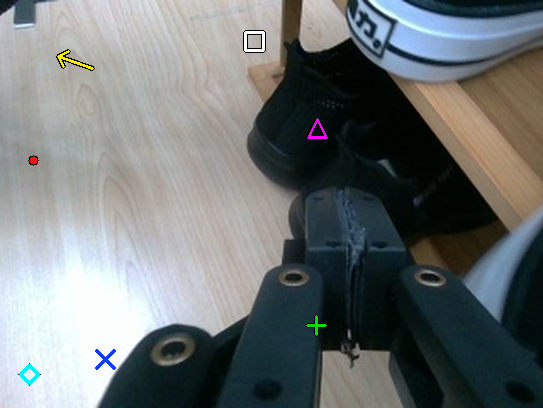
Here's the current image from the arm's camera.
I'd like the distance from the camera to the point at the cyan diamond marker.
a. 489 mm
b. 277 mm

b.

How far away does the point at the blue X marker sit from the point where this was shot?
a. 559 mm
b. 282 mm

b.

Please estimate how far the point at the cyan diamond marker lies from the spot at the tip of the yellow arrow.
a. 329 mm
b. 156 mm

a.

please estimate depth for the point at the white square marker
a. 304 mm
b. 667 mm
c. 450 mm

c.

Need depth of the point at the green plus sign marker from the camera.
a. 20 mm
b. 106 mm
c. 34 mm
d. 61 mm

d.

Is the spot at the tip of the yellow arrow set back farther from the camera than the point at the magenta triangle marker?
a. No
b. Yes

b.

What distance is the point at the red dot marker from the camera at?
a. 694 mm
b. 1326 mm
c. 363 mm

c.

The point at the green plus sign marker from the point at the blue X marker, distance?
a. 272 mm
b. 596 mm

a.

